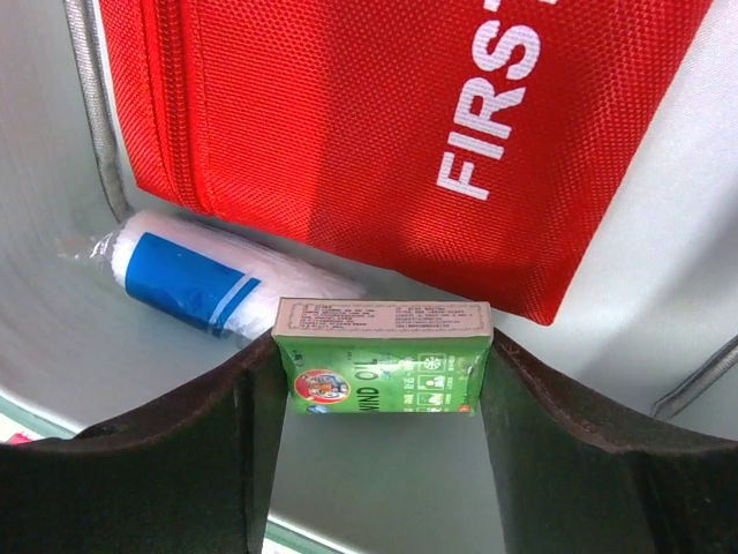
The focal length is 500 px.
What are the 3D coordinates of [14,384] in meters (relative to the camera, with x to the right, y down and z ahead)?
(-0.102, 0.031, 0.146)

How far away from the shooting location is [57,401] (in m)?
0.148

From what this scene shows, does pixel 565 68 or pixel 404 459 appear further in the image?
pixel 404 459

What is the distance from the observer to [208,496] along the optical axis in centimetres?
8.1

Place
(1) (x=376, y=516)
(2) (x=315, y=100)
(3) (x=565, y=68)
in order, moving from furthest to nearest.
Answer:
1. (1) (x=376, y=516)
2. (2) (x=315, y=100)
3. (3) (x=565, y=68)

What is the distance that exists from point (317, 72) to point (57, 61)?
78 mm

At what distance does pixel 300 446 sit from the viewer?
151mm

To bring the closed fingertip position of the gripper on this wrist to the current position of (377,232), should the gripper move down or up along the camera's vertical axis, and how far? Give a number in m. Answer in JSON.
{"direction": "up", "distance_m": 0.030}

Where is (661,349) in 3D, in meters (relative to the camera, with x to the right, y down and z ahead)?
(0.087, 0.021, 0.144)

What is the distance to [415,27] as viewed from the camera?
0.320 ft

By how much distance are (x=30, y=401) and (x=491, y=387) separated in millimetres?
130

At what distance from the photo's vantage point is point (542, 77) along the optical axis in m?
0.096

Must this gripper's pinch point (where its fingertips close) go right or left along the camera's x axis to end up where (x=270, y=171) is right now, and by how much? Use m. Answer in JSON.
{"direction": "left", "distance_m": 0.030}

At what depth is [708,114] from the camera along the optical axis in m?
0.104

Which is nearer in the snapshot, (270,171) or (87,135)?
(270,171)

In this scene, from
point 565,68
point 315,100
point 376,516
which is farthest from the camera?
point 376,516

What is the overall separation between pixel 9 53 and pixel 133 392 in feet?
0.314

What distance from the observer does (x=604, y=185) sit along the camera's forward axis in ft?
0.359

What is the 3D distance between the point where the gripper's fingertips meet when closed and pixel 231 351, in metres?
0.056

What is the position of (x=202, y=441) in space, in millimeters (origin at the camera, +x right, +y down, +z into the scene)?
(-26, 26, 79)

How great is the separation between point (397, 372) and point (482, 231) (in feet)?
0.141

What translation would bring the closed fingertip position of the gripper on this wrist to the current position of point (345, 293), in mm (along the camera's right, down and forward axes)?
(-12, -12, 9)

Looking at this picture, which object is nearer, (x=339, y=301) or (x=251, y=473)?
(x=251, y=473)

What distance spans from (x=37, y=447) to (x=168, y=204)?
5.36 inches

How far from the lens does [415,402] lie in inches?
5.54

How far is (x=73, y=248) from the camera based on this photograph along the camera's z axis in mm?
167

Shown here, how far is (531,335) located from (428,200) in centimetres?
6.4
